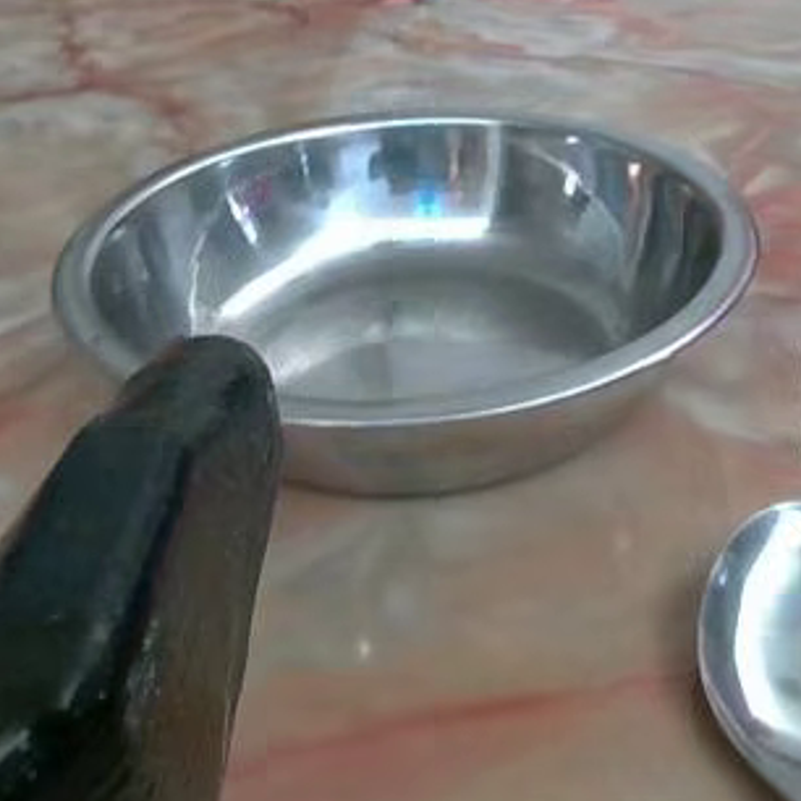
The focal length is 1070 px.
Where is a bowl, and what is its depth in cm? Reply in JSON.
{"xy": [407, 286], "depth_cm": 31.3}
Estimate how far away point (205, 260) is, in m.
0.302
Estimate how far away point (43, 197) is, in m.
0.434
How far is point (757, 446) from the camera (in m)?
0.251
